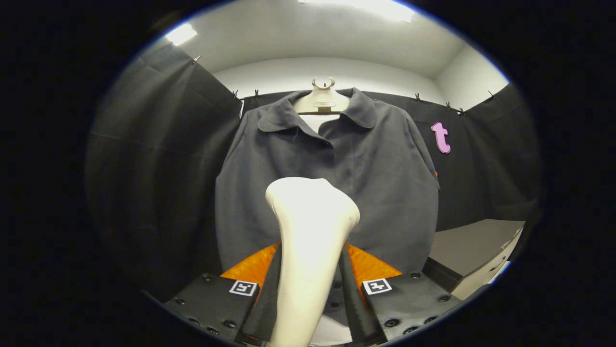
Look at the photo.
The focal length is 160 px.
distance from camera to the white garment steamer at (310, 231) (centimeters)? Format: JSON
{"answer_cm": 12.1}

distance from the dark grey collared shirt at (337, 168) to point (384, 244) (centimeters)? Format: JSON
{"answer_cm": 18.7}

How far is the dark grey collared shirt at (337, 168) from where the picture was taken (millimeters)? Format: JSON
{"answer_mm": 287}

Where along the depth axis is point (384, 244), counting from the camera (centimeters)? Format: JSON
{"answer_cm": 24.7}

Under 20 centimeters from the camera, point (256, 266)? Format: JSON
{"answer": true}

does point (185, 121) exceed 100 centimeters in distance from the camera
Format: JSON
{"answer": false}

